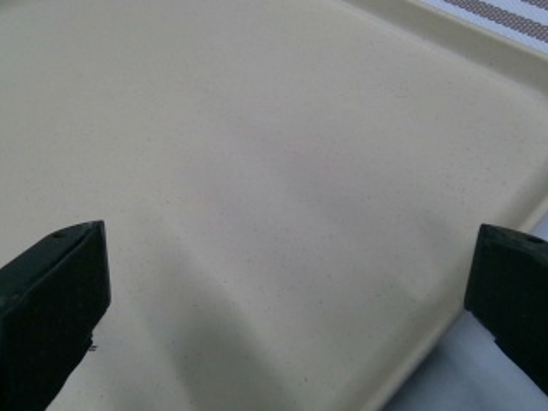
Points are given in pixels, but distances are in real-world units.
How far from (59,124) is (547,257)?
0.585 feet

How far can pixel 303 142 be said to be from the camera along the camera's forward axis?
14.8 cm

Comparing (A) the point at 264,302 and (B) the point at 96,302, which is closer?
(B) the point at 96,302

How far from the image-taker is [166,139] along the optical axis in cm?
15.3

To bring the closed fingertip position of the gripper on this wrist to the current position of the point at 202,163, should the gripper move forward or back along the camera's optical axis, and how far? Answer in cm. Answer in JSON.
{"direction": "forward", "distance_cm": 3.3}

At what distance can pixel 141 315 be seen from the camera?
0.12 meters

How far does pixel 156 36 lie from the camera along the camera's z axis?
0.19m

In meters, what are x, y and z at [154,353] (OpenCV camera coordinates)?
(-0.036, 0.045, 0.111)

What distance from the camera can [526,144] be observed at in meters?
0.14

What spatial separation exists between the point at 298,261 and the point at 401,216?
0.04 m

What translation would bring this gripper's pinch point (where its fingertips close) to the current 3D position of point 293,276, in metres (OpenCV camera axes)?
(0.005, 0.017, 0.009)

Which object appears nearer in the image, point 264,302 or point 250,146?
point 264,302

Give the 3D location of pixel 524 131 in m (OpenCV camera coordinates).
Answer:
(0.094, -0.028, 0.145)

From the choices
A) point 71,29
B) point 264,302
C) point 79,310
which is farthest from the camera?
point 71,29

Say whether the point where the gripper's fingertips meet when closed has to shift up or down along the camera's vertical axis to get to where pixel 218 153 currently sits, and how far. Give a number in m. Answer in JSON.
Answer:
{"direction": "up", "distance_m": 0.027}

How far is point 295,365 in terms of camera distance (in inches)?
4.26

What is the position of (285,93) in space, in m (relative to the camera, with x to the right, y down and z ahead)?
(0.005, -0.049, 0.162)

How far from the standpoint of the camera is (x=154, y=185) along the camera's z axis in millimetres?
141

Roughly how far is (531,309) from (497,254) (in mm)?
12

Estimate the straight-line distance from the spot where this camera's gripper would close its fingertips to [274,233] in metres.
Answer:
0.02

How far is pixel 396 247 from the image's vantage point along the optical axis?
12.5 centimetres

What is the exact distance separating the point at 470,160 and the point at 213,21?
0.460ft

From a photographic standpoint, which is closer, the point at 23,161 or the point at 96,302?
the point at 96,302

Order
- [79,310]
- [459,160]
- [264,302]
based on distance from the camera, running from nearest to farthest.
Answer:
[79,310] < [264,302] < [459,160]

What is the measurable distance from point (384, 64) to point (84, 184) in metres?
0.14

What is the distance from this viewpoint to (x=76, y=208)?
13.8 centimetres

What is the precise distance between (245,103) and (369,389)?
4.60 inches
